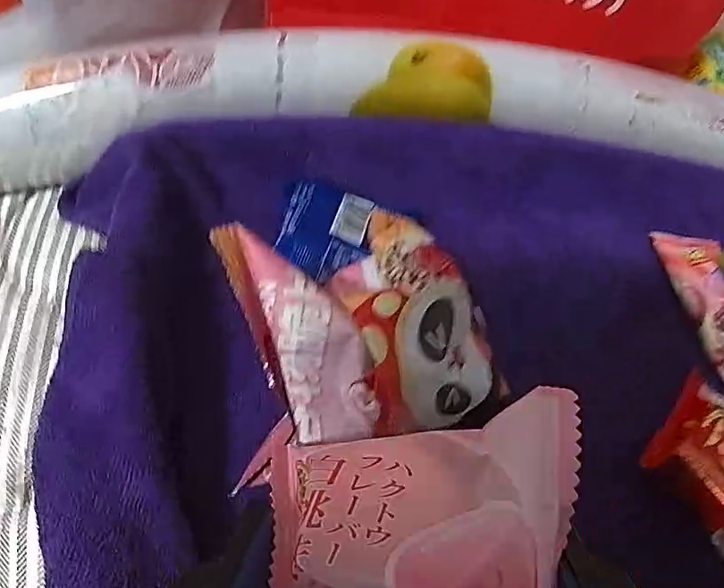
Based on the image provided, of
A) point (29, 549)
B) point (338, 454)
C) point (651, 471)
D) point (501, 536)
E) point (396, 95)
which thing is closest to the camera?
point (501, 536)

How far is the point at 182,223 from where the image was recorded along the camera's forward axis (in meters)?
0.187

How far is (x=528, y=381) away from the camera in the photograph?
0.188 metres

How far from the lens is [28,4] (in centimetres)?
16.2

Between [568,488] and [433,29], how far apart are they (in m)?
0.216

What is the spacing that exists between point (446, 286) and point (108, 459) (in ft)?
0.322

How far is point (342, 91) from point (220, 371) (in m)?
0.109

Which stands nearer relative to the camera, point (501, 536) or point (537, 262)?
point (501, 536)

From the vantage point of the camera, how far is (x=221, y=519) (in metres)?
0.145

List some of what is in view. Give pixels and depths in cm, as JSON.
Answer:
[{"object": "pink snack packet", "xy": [412, 541], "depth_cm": 8.6}]

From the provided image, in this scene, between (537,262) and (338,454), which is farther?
(537,262)

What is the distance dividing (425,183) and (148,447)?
0.143 m

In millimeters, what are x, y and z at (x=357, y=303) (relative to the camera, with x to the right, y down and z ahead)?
(-1, 2, 137)

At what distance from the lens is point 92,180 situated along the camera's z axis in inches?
7.85

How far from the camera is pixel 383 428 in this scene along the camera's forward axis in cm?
13.4

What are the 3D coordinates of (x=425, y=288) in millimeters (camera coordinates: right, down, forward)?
(16, -2, 141)

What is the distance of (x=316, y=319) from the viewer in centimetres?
13.3

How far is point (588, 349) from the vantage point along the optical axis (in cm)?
19.8
